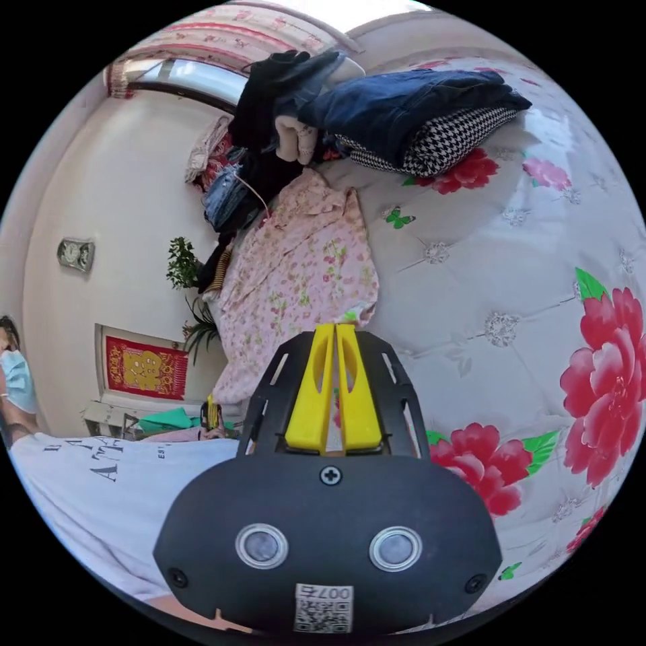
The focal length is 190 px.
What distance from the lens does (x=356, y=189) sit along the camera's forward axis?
0.388m

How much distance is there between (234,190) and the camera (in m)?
0.765

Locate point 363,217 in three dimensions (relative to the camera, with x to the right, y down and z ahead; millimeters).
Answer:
(83, -238, 356)

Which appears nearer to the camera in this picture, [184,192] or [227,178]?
[227,178]

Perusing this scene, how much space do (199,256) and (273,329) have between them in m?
1.775

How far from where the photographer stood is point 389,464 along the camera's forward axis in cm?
4.5

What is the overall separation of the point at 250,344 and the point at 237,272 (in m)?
0.526

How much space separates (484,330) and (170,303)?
228.6 cm

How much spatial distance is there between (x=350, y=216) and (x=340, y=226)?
1.31 inches

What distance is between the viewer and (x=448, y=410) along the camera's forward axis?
0.622 feet

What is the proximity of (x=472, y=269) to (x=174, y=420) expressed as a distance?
175.8 centimetres

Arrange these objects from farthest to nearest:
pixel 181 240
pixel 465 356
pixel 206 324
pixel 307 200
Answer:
pixel 206 324 → pixel 181 240 → pixel 307 200 → pixel 465 356

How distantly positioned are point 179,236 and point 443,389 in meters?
2.256

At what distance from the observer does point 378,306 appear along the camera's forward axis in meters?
0.292

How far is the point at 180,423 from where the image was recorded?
1061 mm

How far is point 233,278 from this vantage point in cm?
95.7

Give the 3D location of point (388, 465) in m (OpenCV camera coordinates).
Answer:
(0.019, 0.040, 0.045)

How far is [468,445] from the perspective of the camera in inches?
6.28

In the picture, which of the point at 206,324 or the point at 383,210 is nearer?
the point at 383,210

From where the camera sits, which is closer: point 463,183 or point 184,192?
point 463,183

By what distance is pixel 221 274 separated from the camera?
1110 mm

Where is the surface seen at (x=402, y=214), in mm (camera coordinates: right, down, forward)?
(141, -205, 287)

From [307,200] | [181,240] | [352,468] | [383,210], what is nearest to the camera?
[352,468]
